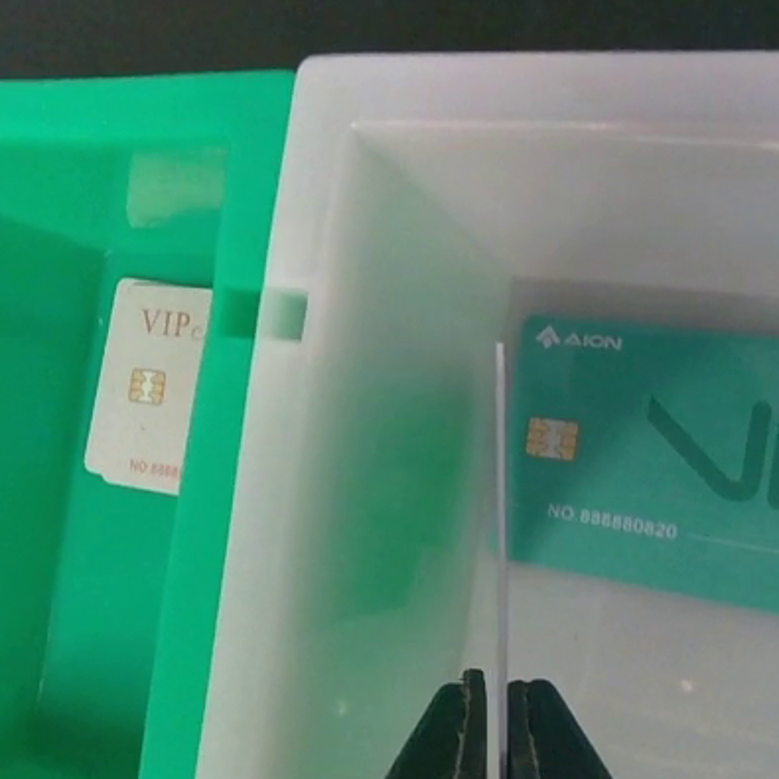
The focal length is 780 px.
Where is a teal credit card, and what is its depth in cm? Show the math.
Pixel: (764, 474)
Opposite edges: (704, 597), (744, 335)
Apparent size = sqrt((744 - 704)^2 + (597 - 335)^2) = 265 px
True size: about 5.3 cm
Distance from the camera = focal length * true size / apparent size = 780 * 5.3 / 265 = 15.6 cm
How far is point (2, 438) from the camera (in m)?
0.192
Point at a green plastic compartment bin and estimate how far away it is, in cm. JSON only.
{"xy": [36, 598], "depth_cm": 20.9}
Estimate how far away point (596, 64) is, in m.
0.090
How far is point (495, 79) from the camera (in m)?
0.094
